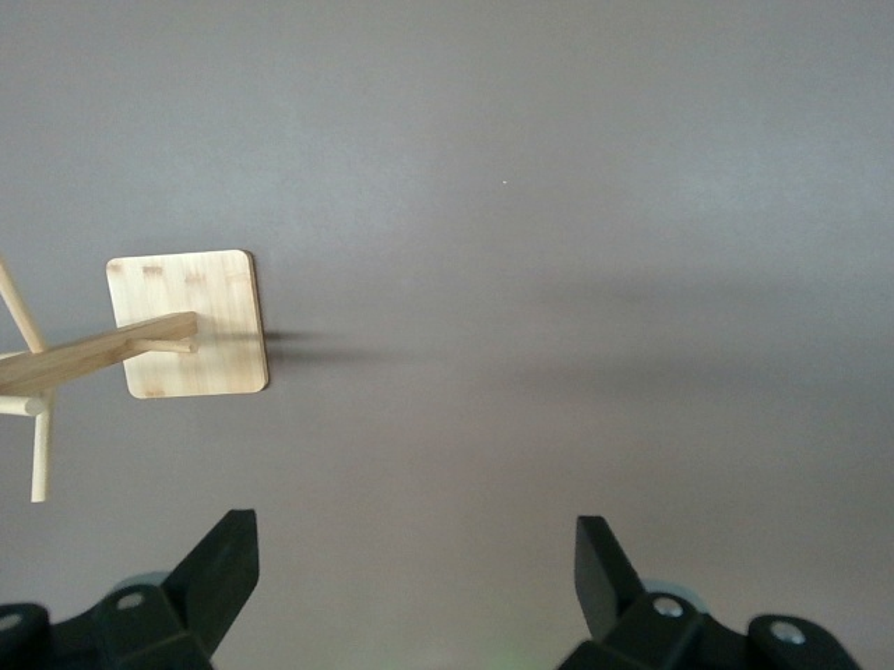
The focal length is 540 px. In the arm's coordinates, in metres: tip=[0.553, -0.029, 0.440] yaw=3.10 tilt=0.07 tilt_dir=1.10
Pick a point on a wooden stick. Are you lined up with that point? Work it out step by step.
Wooden stick: pixel (25, 373)
Spot straight below the gripper: (454, 336)
Offset right in the image ≈ -0.281 m
Offset up in the image ≈ 0.015 m (measured in the arm's xy plane; from this camera angle, the point appears below the landing spot)
Image right, in the arm's axes = (cos(yaw), sin(yaw)) = (cos(3.10), sin(3.10)) = (-0.999, 0.042)
Image up, in the arm's axes = (-sin(yaw), cos(yaw)) = (-0.042, -0.999)
Move = offset right * image right + offset up * image up = -0.281 * (-0.999, 0.042) + 0.015 * (-0.042, -0.999) = (0.280, -0.027) m
New position = tip + move = (0.553, -0.029) + (0.280, -0.027) = (0.833, -0.056) m
Length of the move = sqrt(0.280^2 + (-0.027)^2) = 0.281 m
Lined up (within 0.02 m)? 0.281 >= 0.02, so no
